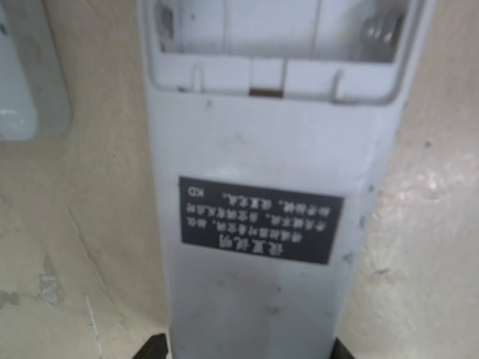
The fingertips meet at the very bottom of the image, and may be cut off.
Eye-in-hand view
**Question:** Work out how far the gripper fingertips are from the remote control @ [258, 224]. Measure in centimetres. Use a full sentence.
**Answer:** The gap between the jaw tips and the remote control @ [258, 224] is about 6.0cm.

